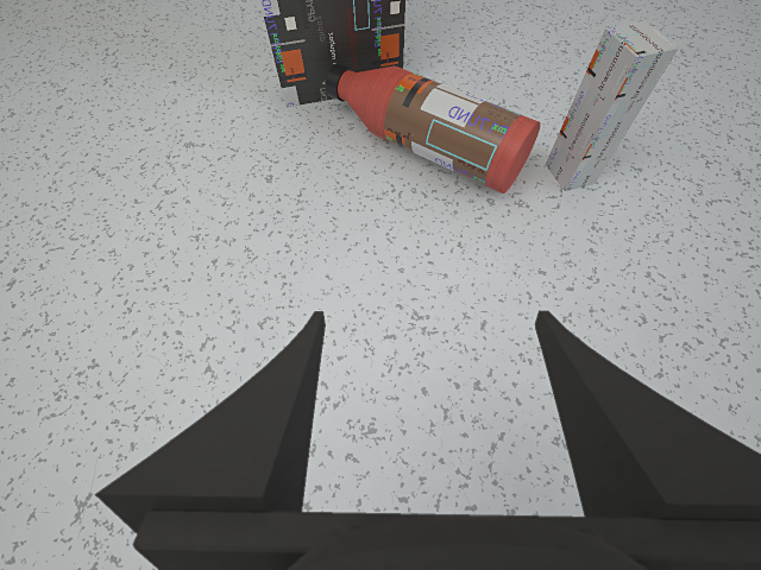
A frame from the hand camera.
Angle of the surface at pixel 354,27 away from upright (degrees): 0
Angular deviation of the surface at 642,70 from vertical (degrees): 0
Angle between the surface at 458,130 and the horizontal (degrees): 46
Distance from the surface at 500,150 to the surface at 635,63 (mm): 94
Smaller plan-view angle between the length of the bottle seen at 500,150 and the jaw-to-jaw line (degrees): 34
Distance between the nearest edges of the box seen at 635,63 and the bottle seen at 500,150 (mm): 17
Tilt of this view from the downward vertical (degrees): 31
